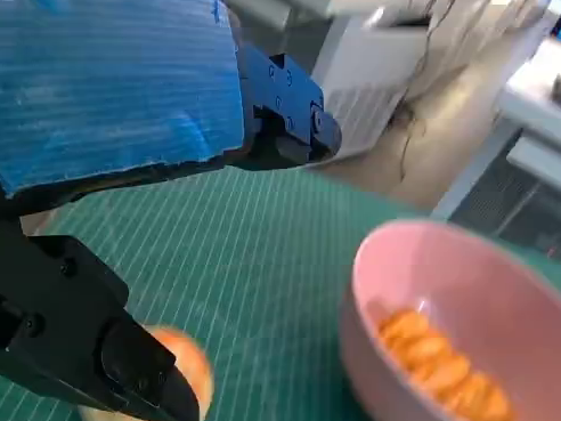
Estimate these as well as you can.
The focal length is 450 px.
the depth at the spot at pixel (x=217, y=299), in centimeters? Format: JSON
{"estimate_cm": 35.2}
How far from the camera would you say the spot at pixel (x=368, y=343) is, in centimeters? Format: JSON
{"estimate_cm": 25.3}
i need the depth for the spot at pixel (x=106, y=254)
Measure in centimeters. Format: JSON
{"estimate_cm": 34.4}
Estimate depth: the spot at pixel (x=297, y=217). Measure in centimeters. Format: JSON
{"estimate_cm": 46.9}
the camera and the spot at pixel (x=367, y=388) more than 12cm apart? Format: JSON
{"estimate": true}
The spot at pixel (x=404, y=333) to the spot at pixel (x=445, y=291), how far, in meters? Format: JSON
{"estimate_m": 0.093}
